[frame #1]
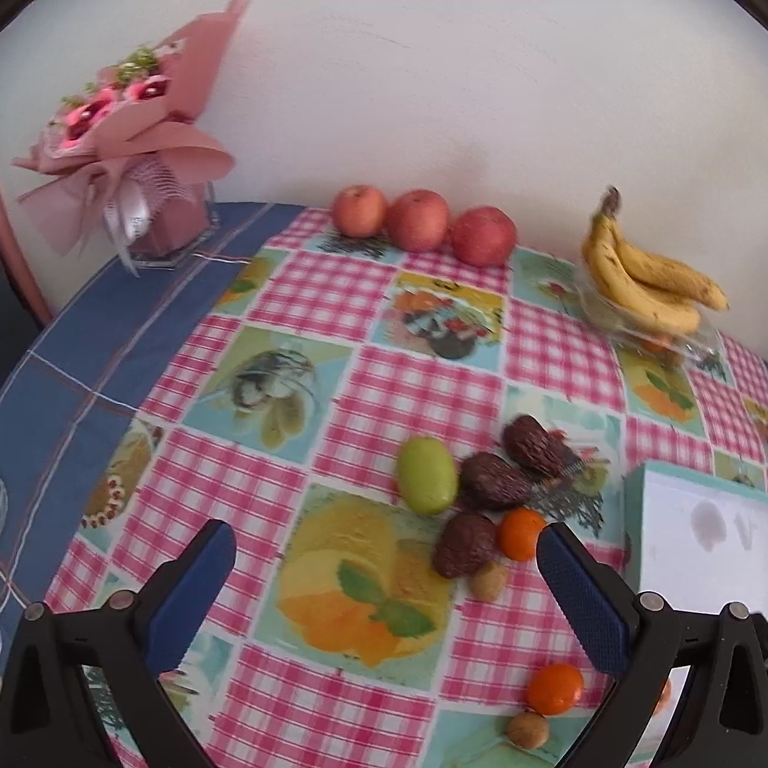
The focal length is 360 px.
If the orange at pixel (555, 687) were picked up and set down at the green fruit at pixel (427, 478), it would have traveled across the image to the left.
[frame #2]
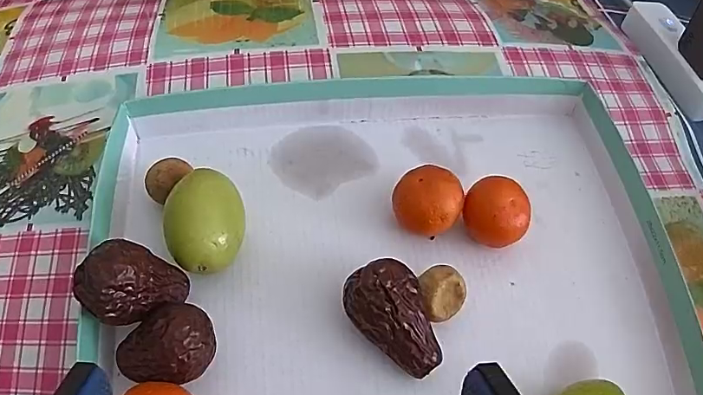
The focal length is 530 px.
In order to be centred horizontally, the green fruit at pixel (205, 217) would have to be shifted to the right.
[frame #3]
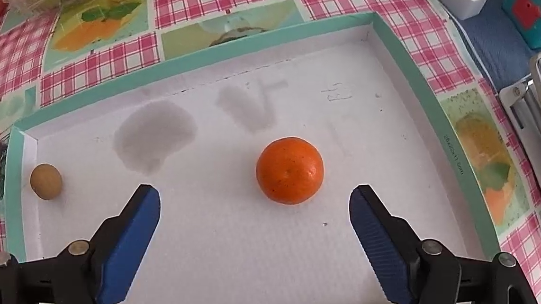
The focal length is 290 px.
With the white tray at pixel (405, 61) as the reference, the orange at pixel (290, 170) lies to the left in the picture.
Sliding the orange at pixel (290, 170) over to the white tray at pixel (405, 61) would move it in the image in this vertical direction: up.
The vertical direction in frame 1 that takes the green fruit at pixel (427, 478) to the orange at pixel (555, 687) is down.
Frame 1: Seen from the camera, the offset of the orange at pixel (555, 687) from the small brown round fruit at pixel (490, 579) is 36 millimeters to the right, 59 millimeters down and 43 millimeters back.
